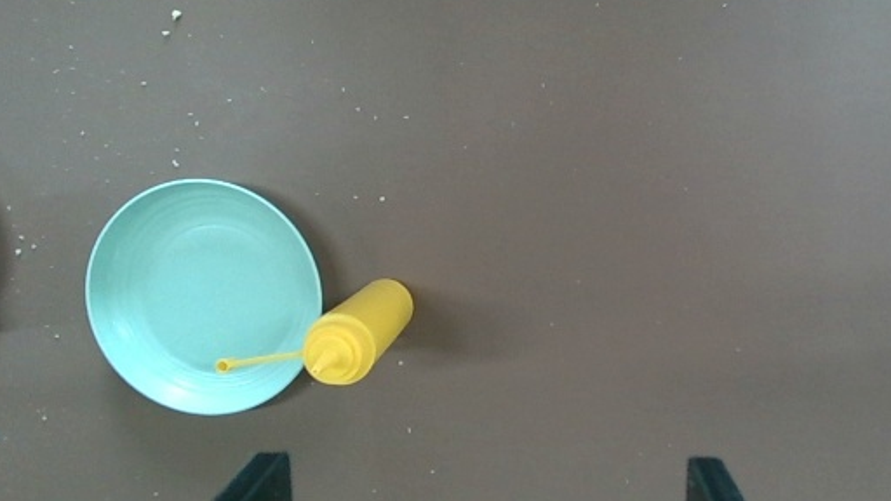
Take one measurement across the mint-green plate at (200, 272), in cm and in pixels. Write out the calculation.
True size ≈ 19.6 cm
Opposite edges: (164, 403), (239, 186)
Apparent size = √((239 − 164)² + (403 − 186)²) = 230 px
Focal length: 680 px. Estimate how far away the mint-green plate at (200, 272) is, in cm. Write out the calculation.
Depth = focal length × true size ÷ apparent size = 680 × 19.6 ÷ 230 = 57.9 cm
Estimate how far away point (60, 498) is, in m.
0.600
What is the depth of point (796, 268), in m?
0.566
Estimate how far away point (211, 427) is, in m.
0.590
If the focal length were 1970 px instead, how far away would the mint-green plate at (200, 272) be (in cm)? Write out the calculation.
Depth = focal length × true size ÷ apparent size = 1970 × 19.6 ÷ 230 = 167.9 cm
